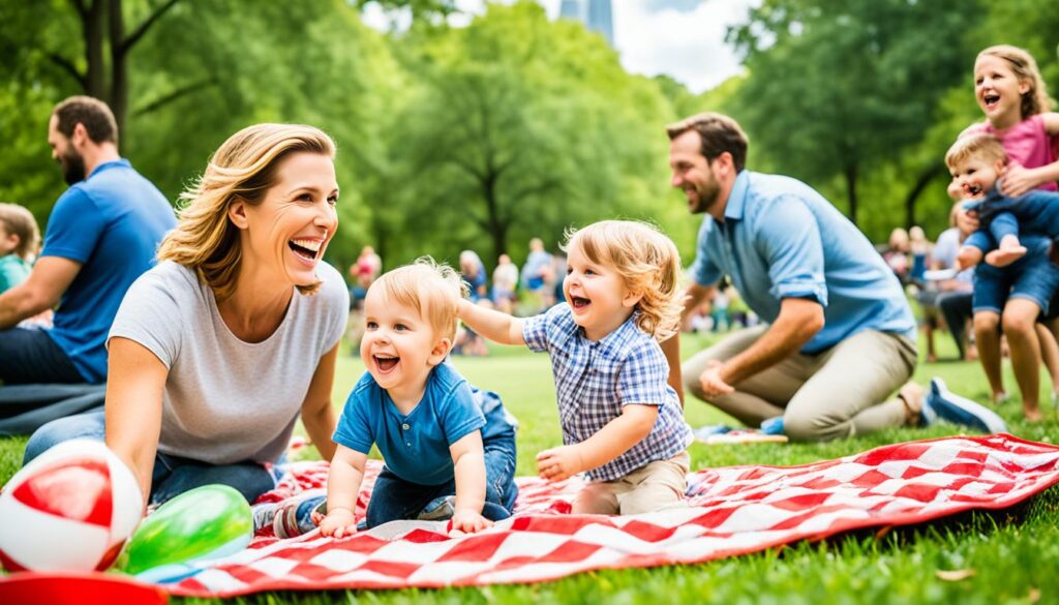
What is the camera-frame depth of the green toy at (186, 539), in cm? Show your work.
Edges: (118, 566), (250, 505)
True size across the view: about 42.0 cm
Apparent size = sqrt((250 - 118)^2 + (566 - 505)^2) = 145 px
Focal length: about 960 px
Distance = focal length * true size / apparent size = 960 * 42.0 / 145 = 278.1 cm
